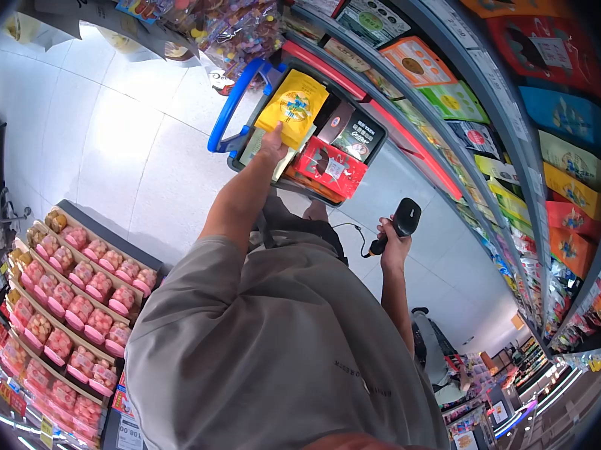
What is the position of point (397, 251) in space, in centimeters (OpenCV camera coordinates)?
(21.9, 5.9, 48.8)

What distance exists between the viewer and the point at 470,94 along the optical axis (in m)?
0.328

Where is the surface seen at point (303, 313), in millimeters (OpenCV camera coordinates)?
(4, 107, 263)

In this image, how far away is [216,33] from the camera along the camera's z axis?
253 millimetres

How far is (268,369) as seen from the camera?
0.182 meters

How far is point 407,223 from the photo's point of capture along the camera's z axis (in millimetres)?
492

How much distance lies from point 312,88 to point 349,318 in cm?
60.7

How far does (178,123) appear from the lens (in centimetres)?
109.9

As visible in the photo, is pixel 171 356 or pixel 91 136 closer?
pixel 171 356

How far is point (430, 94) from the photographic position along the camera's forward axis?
0.465 m

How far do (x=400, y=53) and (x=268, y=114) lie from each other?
39.4 cm

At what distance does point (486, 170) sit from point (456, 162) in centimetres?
28.4

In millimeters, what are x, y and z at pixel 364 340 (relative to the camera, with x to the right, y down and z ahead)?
(87, 154, 271)

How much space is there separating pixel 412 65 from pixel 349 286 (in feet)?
1.568

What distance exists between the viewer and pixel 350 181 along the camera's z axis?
2.605 feet

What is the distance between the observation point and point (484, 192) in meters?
0.664

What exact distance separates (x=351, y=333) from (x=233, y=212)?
10.47 inches

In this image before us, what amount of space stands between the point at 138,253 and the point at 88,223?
51.2 cm

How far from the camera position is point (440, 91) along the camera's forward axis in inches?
15.98
